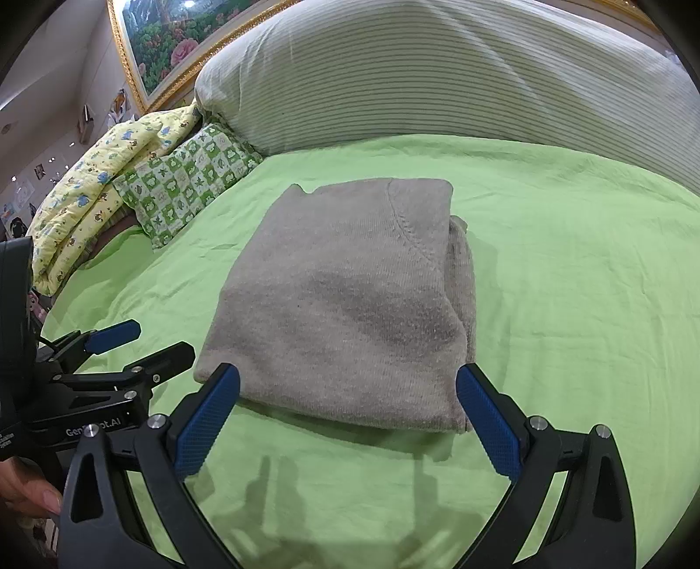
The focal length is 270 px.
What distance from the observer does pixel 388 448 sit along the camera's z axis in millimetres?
155

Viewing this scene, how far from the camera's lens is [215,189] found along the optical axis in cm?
54.3

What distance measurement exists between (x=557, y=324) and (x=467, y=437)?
0.411 feet

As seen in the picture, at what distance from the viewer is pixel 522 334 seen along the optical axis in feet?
0.595

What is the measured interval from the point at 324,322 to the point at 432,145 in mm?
368

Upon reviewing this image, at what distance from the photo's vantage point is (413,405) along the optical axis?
0.447ft

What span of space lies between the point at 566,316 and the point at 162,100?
1.419 m

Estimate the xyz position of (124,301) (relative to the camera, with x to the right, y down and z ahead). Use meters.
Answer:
(-0.429, 0.024, 0.384)

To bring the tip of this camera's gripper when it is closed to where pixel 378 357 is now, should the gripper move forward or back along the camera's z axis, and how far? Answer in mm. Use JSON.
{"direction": "forward", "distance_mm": 34}

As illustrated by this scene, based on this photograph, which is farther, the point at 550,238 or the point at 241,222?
the point at 241,222

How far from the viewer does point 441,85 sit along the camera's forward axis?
0.323 metres

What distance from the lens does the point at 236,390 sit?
0.339 ft

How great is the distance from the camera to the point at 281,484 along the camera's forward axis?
14.9 centimetres

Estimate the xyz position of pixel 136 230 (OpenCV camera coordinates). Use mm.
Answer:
(-508, -142, 489)

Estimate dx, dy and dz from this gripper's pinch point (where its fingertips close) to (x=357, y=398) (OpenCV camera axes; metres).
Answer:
(0.006, 0.029, 0.019)

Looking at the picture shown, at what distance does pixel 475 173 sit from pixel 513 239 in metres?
0.145

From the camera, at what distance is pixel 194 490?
0.147m

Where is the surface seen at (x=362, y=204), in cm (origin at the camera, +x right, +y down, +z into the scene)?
(1.7, -8.5, 26.1)

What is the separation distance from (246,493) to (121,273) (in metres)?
0.545

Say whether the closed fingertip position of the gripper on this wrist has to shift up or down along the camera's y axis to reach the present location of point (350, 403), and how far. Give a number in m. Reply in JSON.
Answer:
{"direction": "down", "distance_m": 0.032}

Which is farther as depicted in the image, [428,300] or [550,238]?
[550,238]

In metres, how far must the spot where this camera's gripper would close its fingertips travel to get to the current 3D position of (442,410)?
0.060

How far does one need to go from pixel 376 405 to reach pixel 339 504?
0.079 meters

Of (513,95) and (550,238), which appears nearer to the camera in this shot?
(550,238)

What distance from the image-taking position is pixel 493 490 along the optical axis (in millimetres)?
111

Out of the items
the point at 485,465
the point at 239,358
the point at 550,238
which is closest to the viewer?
the point at 485,465

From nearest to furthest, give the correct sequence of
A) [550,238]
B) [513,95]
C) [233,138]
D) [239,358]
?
[239,358] < [550,238] < [513,95] < [233,138]
